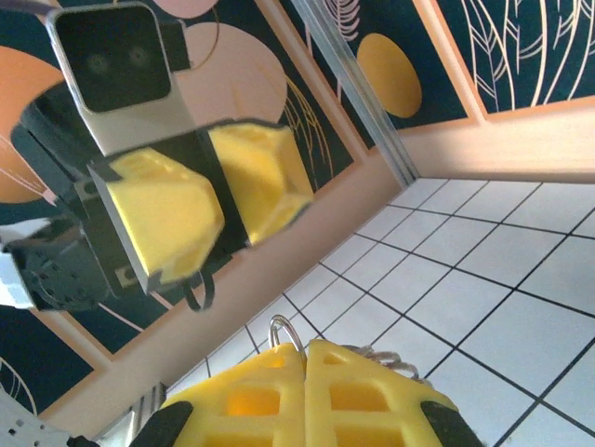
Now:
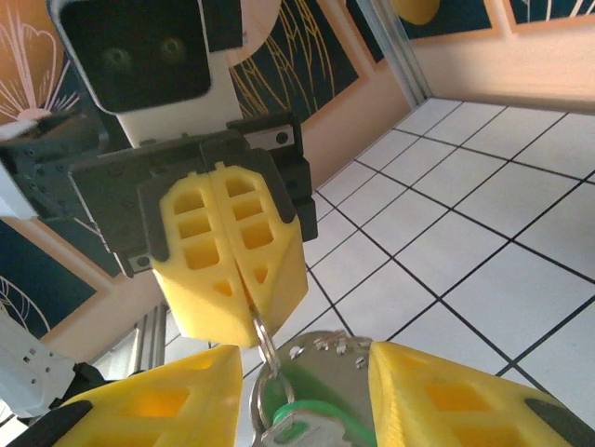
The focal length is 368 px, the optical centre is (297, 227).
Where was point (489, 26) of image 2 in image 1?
[465, 116]
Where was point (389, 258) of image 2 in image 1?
[400, 316]
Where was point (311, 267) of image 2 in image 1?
[323, 331]
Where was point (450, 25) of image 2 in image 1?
[432, 117]
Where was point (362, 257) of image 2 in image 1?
[373, 317]
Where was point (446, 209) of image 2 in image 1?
[449, 268]
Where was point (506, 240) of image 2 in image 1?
[509, 290]
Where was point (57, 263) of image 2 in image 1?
[57, 338]
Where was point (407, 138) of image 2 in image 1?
[402, 211]
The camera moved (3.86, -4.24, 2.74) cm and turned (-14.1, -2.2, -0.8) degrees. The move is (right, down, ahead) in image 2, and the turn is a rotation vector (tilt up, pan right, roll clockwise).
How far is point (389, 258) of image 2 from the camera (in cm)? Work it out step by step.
Match in image 1: (400, 316)
Lens distortion: small
Without the rotation = (400, 316) rotated by (14.1, 2.2, 0.8) degrees = (412, 226)
Shift in y = 226 - 258 = -32 px
Pixels from centre = 226 - 227 = -1 px
Depth = (focal length * move down - pixels from centre * move ahead) / shift = (368 * (-4.24) - (-1) * 2.74) / (-32) = (-1560.32 - (-2.74)) / (-32) = -1557.58 / (-32) = 48.7 cm
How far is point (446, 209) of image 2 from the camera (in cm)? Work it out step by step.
Match in image 1: (449, 268)
Lens distortion: small
Without the rotation = (449, 268) rotated by (14.1, 2.2, 0.8) degrees = (466, 179)
Shift in y = 179 - 209 = -30 px
Pixels from centre = 179 - 227 = -48 px
Depth = (focal length * move down - pixels from centre * move ahead) / shift = (368 * (-4.24) - (-48) * 2.74) / (-30) = (-1560.32 - (-131.52)) / (-30) = -1428.8 / (-30) = 47.6 cm
